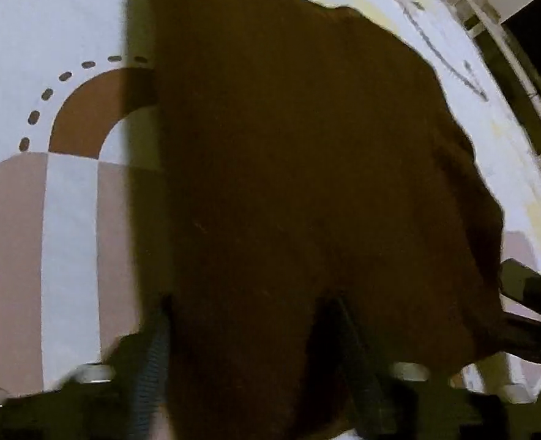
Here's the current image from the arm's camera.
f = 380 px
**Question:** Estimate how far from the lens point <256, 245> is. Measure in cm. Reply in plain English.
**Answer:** Its depth is about 10.8 centimeters.

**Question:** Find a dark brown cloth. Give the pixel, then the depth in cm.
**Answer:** <296, 164>, 13.3 centimeters

